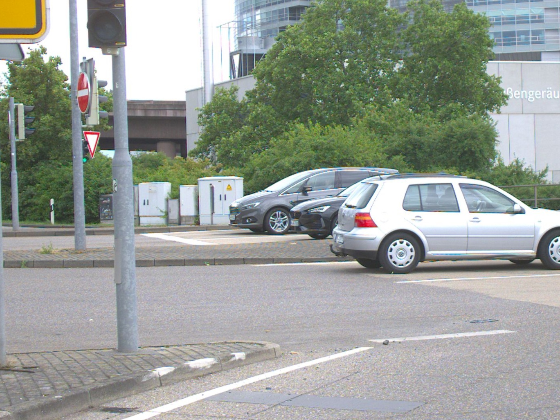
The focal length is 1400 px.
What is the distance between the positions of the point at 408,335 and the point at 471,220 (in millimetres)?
7628

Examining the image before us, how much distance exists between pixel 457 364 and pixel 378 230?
937 cm

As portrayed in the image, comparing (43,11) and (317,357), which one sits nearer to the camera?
(43,11)

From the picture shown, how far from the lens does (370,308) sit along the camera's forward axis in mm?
16004

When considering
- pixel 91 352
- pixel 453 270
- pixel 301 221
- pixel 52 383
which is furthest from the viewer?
pixel 301 221

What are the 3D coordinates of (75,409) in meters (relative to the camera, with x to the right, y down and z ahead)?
(-1.25, 1.21, 8.58)

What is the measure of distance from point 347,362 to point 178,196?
4074cm

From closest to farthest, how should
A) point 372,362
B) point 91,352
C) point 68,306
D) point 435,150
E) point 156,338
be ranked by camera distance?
point 372,362
point 91,352
point 156,338
point 68,306
point 435,150

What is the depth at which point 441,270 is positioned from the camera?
71.1ft

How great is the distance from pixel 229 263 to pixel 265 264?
2.03 ft

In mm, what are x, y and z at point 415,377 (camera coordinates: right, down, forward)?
(1028, 1265, 10653)

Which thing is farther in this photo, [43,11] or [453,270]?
[453,270]

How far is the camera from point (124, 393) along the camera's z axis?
9167 millimetres

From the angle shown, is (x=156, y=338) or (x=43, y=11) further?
(x=156, y=338)

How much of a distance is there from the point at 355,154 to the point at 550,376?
135 feet

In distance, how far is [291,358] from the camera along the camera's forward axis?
11.7 metres

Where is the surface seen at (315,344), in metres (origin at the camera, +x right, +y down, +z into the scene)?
(0.33, 1.24, 12.93)

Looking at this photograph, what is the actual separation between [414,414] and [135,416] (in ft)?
5.74

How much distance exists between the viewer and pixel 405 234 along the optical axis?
20.7m

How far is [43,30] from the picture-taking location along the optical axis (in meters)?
10.3

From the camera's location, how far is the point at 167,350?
1206cm

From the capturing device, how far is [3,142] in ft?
210

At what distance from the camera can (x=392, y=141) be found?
179ft
